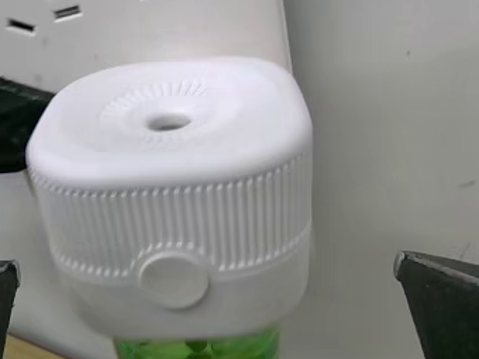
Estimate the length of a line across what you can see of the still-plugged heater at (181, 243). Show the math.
Actual size ≈ 5.1 cm
Edge pixels: (50, 243), (312, 243)
Apparent size = 312 − 50 = 262 px
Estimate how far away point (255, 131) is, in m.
0.099
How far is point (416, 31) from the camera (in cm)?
16.8
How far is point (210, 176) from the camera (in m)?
0.093
